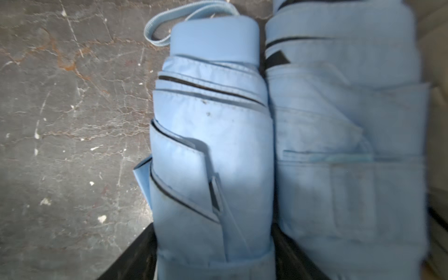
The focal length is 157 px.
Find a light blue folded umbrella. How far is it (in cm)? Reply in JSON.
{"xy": [211, 145], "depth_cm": 7.1}
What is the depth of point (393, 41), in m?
0.066
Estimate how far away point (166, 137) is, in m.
0.072
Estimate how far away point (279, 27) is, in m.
0.080
